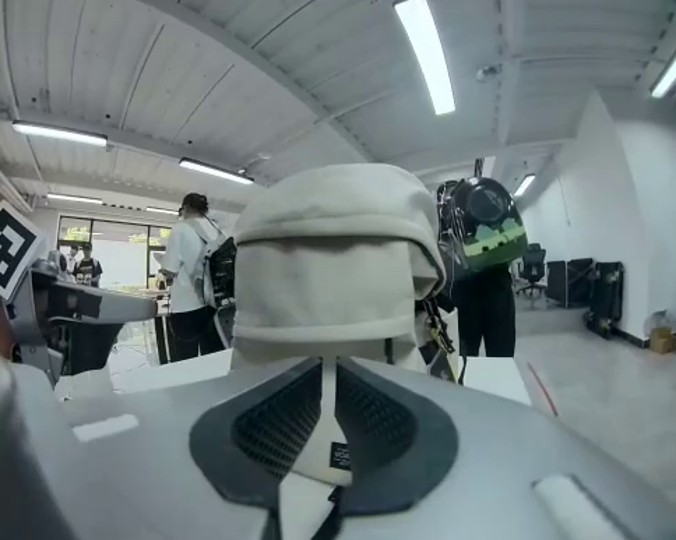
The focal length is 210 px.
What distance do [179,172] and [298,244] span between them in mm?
4125

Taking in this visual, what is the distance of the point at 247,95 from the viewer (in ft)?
5.460

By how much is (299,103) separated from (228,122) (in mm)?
1001

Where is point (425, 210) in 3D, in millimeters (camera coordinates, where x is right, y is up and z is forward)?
(104, 70, 233)

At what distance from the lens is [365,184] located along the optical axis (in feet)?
0.767

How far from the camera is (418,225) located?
8.20 inches

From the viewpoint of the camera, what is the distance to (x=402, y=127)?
7.937 ft

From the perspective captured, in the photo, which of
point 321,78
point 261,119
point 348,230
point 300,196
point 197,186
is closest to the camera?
point 348,230

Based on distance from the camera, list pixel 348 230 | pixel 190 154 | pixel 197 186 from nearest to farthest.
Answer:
pixel 348 230, pixel 190 154, pixel 197 186

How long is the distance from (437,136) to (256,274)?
11.194ft

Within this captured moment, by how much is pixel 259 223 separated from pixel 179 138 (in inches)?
127.41

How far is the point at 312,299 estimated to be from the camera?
0.228 meters

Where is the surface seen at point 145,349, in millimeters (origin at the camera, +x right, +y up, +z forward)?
(-2578, -1131, 2152)

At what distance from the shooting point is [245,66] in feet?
3.883

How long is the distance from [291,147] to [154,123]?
188.7 cm

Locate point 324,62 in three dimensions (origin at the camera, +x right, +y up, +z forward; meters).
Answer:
(-0.107, 1.875, 1.384)

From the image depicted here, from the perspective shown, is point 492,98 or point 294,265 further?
point 492,98

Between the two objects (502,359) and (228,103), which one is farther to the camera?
(228,103)

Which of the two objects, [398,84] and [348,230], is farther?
[398,84]

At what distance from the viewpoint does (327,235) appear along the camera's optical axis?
0.230 metres

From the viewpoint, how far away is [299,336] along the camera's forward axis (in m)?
0.222

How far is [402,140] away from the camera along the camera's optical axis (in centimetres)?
271.7

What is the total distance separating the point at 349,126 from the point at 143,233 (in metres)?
5.330
